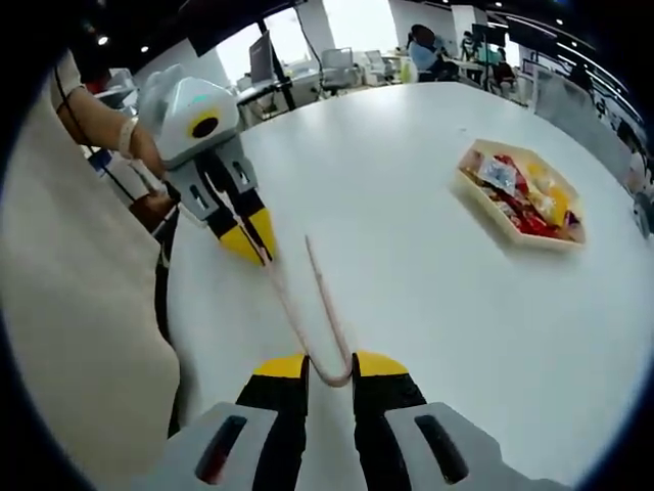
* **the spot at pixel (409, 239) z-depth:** 0.206 metres
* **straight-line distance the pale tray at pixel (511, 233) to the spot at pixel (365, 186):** 0.187 metres
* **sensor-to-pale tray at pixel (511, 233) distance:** 0.160 metres
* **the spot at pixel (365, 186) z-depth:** 0.269 metres
